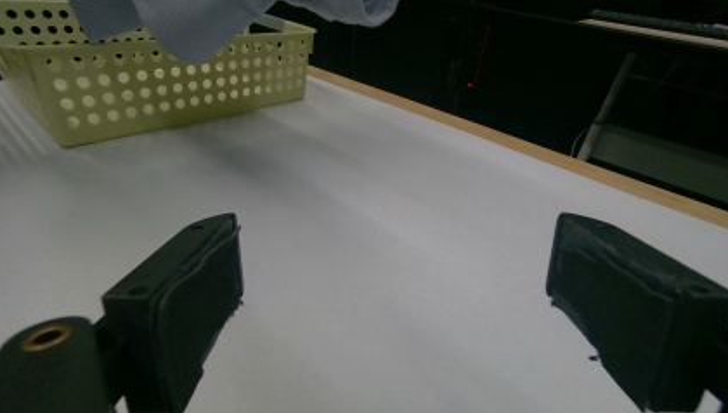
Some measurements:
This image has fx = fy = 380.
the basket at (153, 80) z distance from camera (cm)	34
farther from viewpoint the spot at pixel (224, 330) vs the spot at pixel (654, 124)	spot at pixel (654, 124)
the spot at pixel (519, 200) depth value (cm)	33
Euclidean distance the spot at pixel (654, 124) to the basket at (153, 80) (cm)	174
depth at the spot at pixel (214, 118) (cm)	40
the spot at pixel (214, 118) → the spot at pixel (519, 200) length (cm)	32
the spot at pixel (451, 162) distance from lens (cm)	38
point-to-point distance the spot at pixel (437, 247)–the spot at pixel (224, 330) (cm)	15
